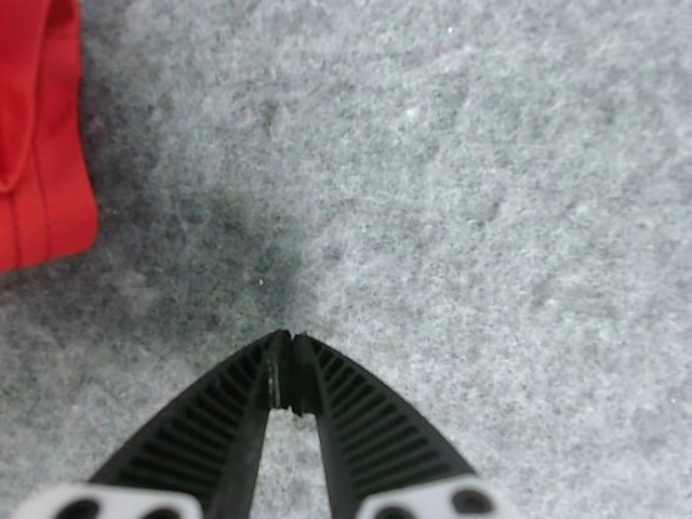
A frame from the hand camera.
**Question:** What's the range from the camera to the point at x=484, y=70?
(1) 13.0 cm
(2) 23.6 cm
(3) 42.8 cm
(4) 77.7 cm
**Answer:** 1

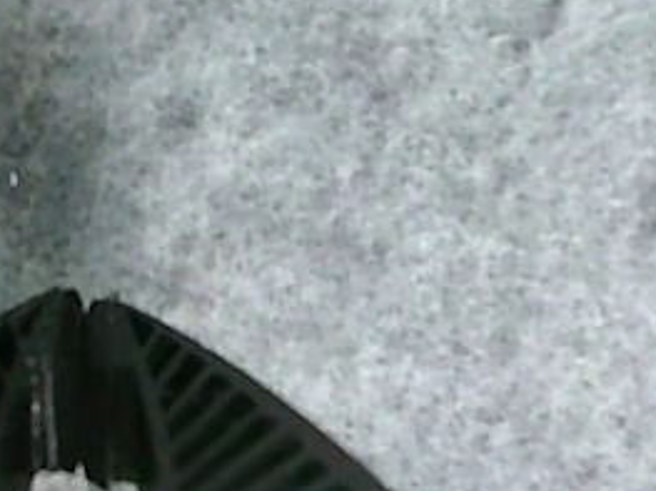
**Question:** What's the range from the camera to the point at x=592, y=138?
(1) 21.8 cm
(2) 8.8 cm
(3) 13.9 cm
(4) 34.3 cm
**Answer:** 3

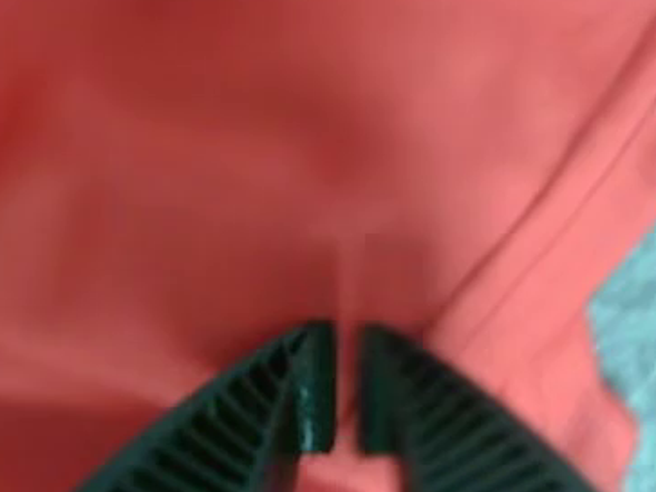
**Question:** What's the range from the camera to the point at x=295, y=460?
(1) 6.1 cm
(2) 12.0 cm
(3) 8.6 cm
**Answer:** 2

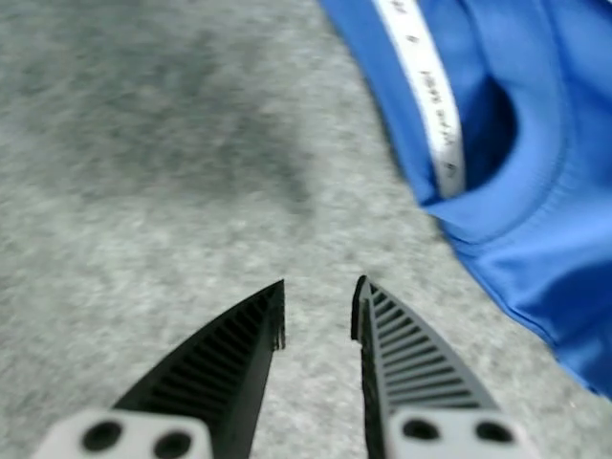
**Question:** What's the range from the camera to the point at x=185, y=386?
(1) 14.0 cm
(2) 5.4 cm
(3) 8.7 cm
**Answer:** 3

